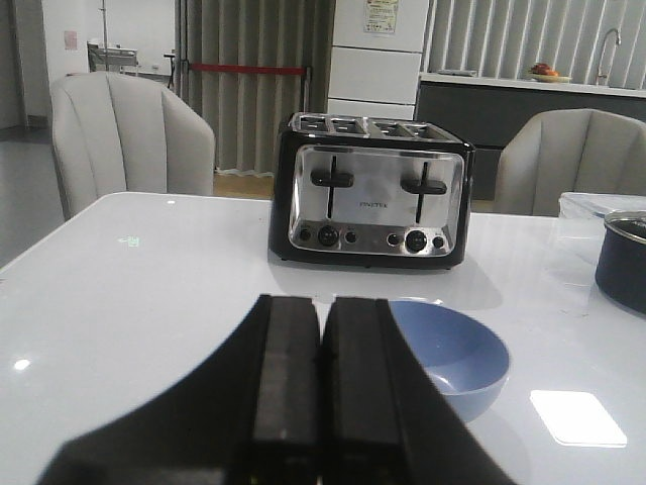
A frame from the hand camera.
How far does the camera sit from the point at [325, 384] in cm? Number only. 8.5
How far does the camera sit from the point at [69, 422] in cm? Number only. 36.3
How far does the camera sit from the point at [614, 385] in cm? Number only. 45.5
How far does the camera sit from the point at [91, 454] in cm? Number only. 6.1
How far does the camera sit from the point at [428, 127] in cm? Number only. 75.9
